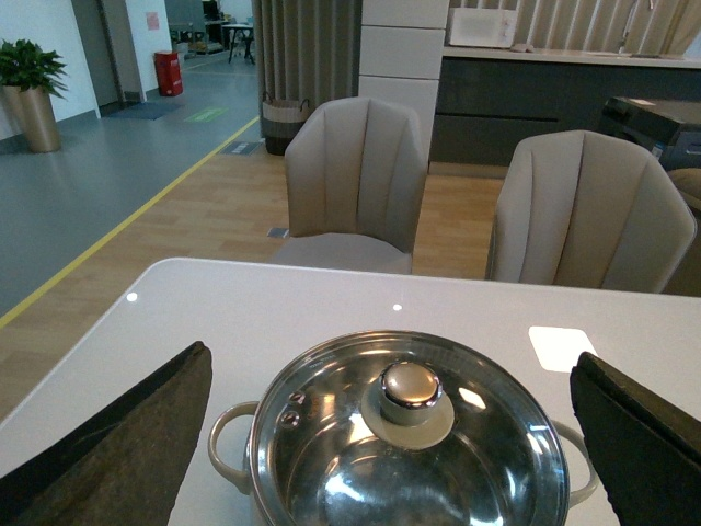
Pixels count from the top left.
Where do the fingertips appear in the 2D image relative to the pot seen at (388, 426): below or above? Above.
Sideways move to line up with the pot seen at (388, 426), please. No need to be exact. 0.02 meters to the right.
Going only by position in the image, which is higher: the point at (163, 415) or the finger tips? The finger tips.
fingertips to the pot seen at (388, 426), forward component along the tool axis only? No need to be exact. Roughly 0.15 meters.
